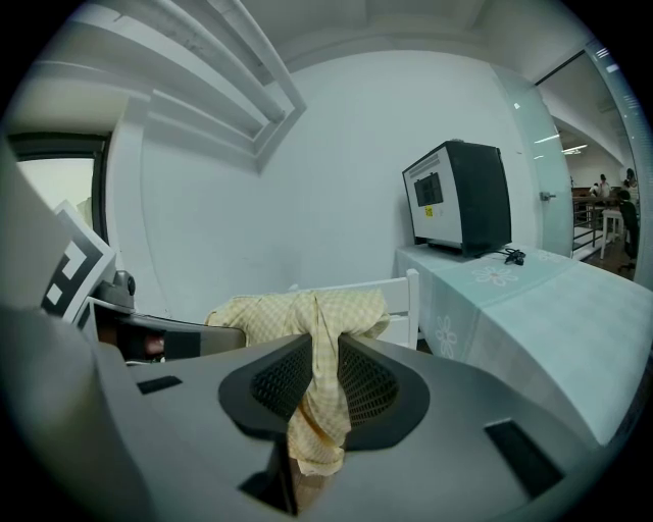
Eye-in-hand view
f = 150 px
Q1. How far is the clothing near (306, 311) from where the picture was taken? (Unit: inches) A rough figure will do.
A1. 5 inches.

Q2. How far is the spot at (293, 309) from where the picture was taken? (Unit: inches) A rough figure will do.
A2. 5 inches.

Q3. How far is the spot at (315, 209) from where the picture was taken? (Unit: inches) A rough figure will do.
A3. 45 inches.

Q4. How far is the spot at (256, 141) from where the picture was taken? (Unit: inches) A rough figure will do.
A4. 43 inches.

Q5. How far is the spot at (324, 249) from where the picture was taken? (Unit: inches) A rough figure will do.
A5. 47 inches.

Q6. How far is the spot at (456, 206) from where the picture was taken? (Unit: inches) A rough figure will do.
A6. 19 inches.

